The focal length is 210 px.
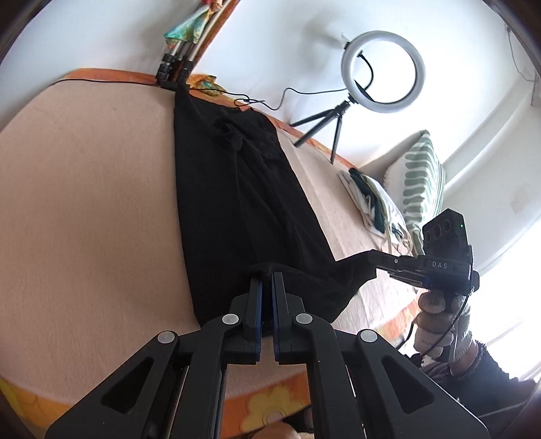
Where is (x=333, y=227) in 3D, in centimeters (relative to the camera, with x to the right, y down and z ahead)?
(12.6, 0.7, 37.1)

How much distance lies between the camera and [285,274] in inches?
6.13

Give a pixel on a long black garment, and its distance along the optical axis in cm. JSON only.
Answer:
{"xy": [236, 188], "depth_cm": 26.6}

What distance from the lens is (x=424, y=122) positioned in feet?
2.217

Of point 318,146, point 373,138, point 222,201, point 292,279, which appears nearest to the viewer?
point 292,279

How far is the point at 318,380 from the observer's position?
4.6cm

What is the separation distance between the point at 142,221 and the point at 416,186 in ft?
3.352

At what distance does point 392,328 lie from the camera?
304 millimetres

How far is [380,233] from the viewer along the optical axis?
1.542ft

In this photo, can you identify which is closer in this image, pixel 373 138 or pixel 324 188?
pixel 324 188

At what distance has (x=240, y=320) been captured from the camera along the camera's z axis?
79mm

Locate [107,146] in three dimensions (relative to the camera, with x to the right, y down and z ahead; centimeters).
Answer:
(-20.0, -9.8, 19.2)

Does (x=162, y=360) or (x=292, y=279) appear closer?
(x=162, y=360)

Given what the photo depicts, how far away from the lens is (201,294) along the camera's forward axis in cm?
16.6

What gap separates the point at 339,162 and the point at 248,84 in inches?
16.26

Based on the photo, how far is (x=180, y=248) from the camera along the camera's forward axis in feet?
0.599

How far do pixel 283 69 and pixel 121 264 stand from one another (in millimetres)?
575

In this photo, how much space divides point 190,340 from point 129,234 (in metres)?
0.137

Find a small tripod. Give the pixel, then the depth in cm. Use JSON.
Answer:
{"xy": [382, 70], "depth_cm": 45.7}

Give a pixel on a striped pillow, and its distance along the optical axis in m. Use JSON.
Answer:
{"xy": [422, 182], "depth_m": 0.745}

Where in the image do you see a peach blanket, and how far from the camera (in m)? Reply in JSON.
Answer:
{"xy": [88, 202], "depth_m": 0.147}
